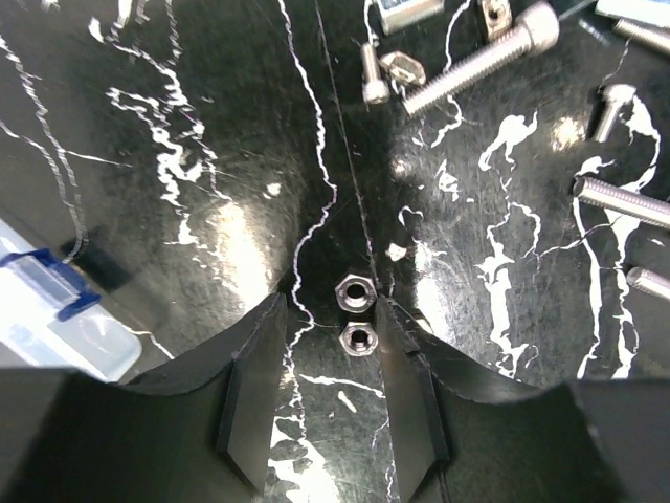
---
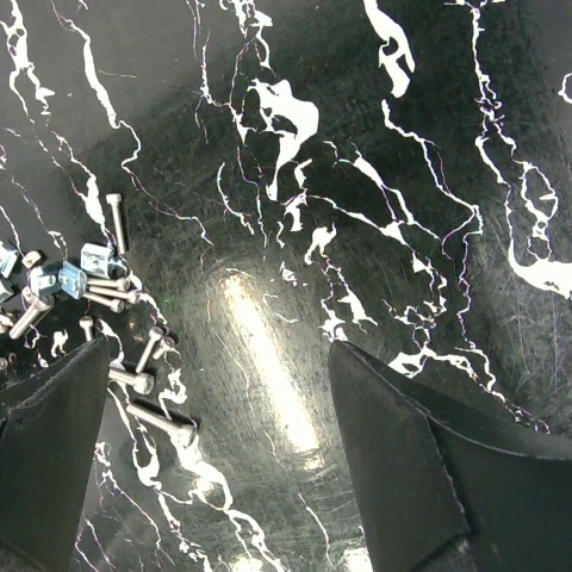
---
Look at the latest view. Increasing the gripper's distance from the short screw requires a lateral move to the right.
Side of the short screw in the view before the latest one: right.
